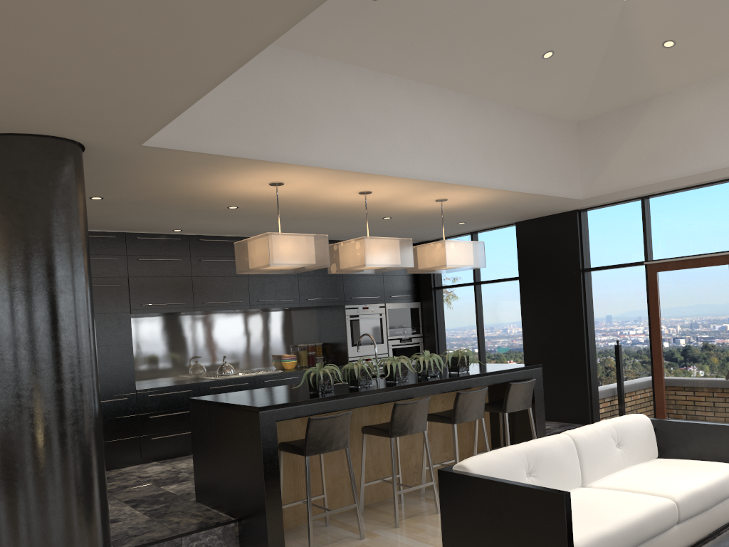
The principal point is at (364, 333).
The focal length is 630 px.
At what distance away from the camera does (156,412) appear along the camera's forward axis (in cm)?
691

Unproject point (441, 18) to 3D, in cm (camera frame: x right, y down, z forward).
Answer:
(55, -227, 454)

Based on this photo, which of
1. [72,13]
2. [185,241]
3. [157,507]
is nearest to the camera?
[72,13]

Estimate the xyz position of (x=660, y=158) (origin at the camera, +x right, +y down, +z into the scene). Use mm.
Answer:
(2819, -1670, 5990)

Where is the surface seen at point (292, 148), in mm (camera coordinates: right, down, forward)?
(-506, -1309, 4444)

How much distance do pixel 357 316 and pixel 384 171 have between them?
3.85 m

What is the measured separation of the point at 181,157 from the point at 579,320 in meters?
5.03

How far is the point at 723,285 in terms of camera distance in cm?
612

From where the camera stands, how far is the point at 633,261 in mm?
6901

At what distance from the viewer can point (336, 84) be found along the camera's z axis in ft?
15.4

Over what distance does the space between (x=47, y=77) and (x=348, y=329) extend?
6.03 meters

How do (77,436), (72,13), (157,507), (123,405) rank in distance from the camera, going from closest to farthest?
(72,13) → (77,436) → (157,507) → (123,405)

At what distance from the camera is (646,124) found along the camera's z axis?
6.08m

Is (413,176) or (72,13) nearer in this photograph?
(72,13)

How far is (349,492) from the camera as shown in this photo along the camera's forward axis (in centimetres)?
537

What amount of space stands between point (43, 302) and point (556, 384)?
19.4 feet

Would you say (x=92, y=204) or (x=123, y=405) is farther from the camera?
(x=123, y=405)

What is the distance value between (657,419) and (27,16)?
14.3ft

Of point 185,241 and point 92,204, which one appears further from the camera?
point 185,241

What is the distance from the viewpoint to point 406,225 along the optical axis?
301 inches

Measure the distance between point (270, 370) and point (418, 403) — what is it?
351 cm

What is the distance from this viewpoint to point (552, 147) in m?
6.37

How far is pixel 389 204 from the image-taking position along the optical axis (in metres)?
6.18
